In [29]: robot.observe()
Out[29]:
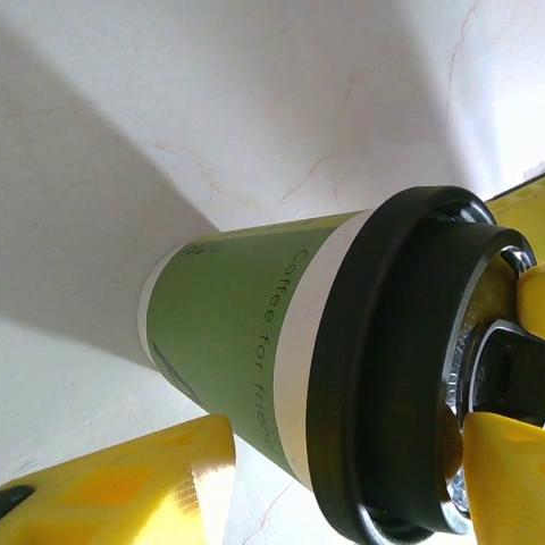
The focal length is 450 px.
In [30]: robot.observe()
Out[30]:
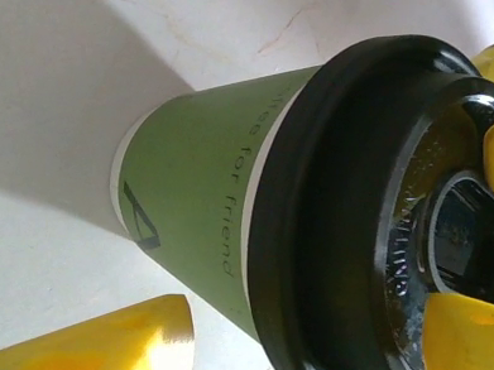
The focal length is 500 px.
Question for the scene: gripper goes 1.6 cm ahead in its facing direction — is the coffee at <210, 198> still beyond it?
yes
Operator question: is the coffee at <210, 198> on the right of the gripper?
no
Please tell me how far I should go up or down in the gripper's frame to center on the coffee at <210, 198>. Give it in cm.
up: 0.8 cm
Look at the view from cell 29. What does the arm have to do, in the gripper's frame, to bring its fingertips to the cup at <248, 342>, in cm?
left: 2.3 cm / up: 1.1 cm / forward: 1.9 cm
